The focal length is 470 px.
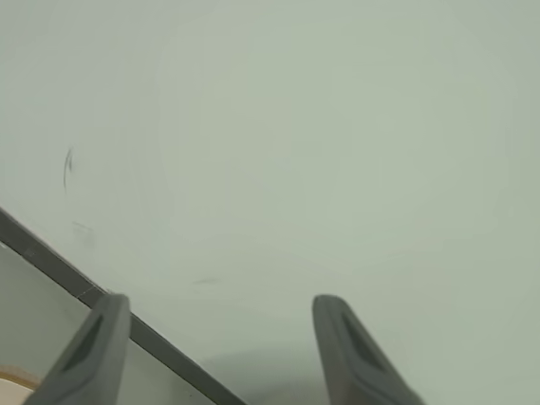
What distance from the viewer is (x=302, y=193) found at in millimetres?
607

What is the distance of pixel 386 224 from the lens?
2.081 feet

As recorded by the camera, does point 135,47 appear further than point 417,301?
No

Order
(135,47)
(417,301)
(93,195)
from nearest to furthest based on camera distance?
(135,47)
(93,195)
(417,301)

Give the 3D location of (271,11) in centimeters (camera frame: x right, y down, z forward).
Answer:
(0.2, -19.4, 49.3)

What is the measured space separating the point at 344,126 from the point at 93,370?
502 mm

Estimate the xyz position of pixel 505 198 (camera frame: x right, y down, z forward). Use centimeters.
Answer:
(29.8, -0.3, 61.3)

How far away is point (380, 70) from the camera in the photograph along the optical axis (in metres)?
0.53

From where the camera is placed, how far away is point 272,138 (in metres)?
0.57

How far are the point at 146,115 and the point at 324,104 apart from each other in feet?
0.67

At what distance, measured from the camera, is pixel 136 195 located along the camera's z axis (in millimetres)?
604

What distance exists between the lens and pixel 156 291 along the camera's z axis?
696mm

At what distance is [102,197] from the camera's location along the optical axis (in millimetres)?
604

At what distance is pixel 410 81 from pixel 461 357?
1.596 ft

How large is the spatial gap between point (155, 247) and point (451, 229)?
15.90 inches

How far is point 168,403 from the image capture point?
2.426ft

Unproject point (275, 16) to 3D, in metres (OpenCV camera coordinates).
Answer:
(0.006, -0.190, 0.496)

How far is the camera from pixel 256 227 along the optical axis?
2.078ft

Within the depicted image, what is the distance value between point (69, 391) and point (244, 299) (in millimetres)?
633

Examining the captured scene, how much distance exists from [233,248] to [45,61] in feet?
1.09

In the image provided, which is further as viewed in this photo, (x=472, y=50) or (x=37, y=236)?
(x=37, y=236)

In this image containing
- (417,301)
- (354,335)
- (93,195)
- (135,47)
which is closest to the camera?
(354,335)

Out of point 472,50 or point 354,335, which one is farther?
point 472,50
